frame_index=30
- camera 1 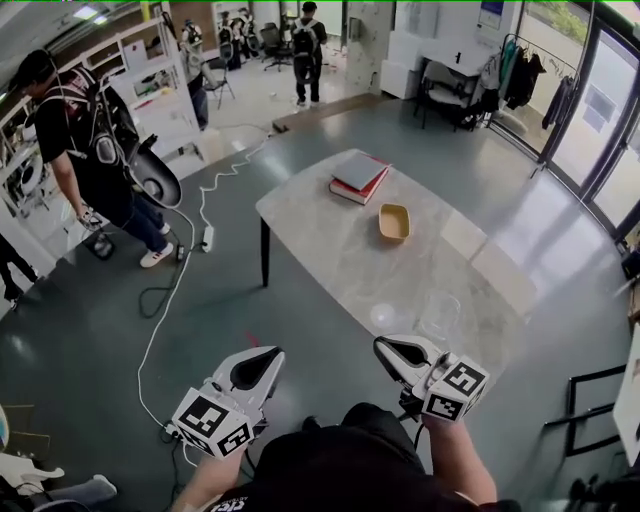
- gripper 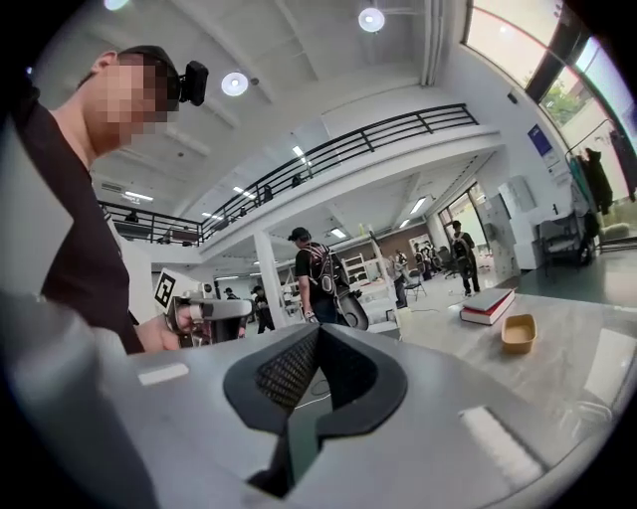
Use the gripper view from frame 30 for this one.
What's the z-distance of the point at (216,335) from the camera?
0.22 meters.
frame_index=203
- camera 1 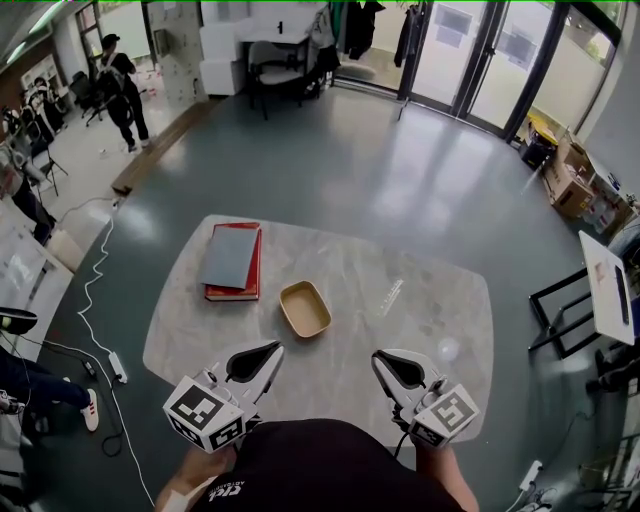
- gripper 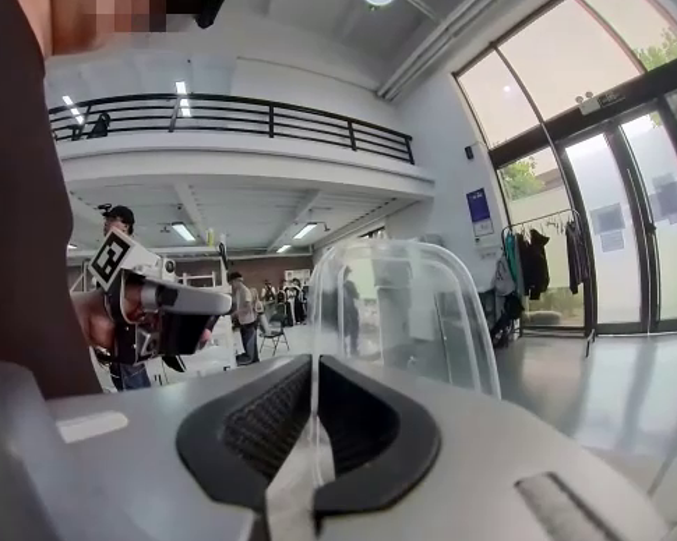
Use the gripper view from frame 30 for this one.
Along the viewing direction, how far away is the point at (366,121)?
2.57 meters.
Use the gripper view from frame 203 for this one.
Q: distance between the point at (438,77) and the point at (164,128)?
4.36 meters.
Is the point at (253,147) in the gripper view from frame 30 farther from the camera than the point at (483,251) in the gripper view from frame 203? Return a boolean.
True
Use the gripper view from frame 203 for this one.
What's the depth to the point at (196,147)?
1.66 meters.
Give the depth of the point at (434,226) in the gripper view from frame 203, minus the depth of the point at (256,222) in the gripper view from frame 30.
0.50 meters.
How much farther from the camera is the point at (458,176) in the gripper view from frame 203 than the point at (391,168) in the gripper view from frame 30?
0.74 meters.
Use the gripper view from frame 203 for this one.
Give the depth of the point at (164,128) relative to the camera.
1.71 meters.
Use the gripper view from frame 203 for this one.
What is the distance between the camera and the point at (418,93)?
3.11 meters.
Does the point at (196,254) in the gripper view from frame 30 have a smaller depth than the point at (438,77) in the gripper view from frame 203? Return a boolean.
False
